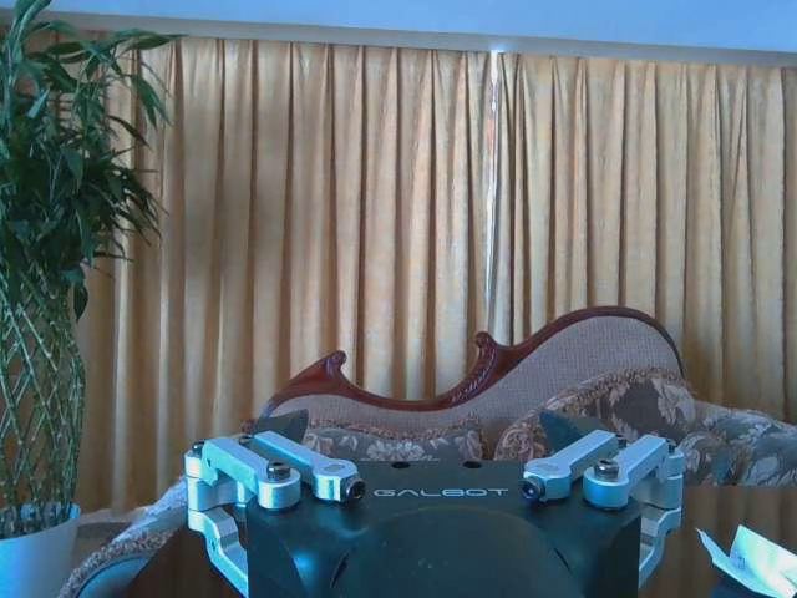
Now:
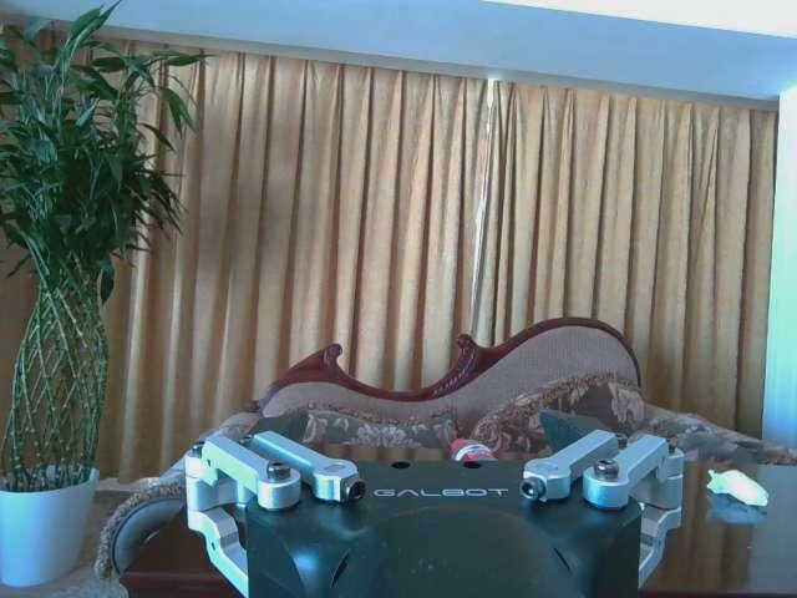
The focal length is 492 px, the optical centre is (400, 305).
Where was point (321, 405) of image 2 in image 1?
[326, 421]
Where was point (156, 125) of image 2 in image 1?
[131, 122]
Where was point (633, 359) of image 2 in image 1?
[674, 350]
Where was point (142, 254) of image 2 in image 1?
[124, 264]
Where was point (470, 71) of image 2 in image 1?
[471, 43]
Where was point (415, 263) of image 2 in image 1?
[422, 257]
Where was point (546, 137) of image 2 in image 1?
[557, 112]
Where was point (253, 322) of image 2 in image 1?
[249, 331]
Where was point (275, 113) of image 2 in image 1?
[261, 103]
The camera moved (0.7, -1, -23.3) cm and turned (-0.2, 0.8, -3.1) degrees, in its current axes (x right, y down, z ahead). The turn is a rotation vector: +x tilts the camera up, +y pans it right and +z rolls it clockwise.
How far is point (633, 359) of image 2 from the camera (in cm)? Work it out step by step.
Same point in image 1: (674, 350)
Lens distortion: small
Without the rotation = (674, 350) rotated by (0.2, -0.8, 3.1) degrees = (662, 362)
Shift in x = 662 - 633 = 29 px
Pixels from centre = 662 - 400 = 262 px
Depth = (focal length * move right - pixels from centre * move ahead) / shift = (492 * 0.7 - 262 * (-23.3)) / 29 = (344.4 - (-6104.6)) / 29 = 6449 / 29 = 222.4 cm
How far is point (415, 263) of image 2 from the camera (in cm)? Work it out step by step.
Same point in image 1: (422, 257)
Lens distortion: small
Without the rotation = (422, 257) rotated by (0.2, -0.8, 3.1) degrees = (418, 256)
Shift in y = 256 - 263 = -7 px, too small to triangulate
Depth by eye ~ 264.8 cm
